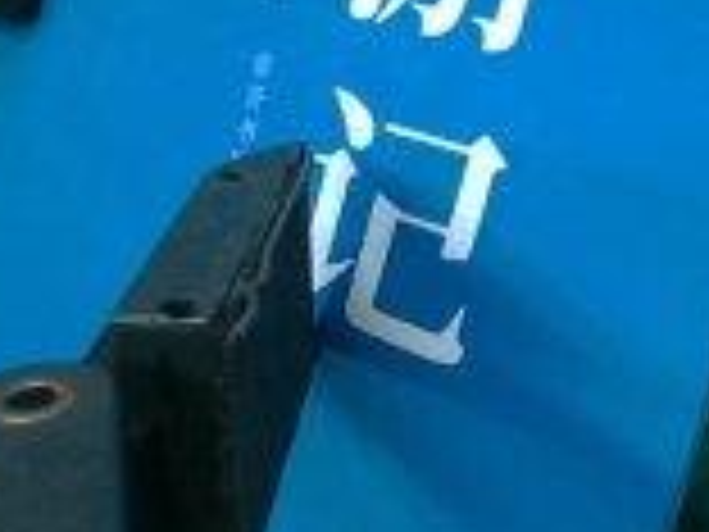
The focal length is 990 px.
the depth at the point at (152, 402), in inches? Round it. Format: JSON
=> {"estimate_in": 3}
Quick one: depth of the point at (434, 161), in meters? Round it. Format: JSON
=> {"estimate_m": 0.10}
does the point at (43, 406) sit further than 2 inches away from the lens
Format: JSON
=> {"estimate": true}
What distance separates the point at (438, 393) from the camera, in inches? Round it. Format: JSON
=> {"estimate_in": 4}
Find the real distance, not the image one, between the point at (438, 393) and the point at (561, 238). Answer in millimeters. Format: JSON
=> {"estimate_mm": 20}
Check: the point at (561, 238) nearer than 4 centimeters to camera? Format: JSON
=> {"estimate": false}
